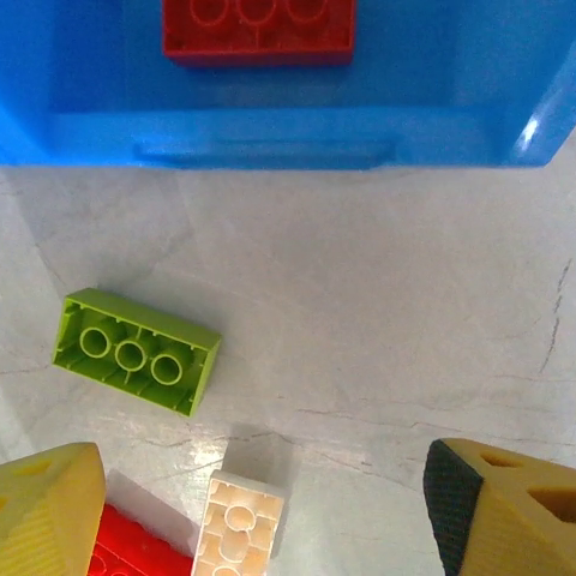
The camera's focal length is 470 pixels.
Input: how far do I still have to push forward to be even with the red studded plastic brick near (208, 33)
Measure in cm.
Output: 11.3
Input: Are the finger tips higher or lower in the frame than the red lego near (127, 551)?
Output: higher
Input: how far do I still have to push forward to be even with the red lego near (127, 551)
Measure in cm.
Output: 7.1
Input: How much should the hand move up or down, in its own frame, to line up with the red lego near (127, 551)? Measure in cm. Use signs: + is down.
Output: 13.0
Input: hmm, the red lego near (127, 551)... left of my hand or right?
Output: left
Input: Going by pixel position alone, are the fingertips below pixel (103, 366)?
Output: yes
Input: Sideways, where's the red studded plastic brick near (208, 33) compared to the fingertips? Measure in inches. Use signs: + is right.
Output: -0.7
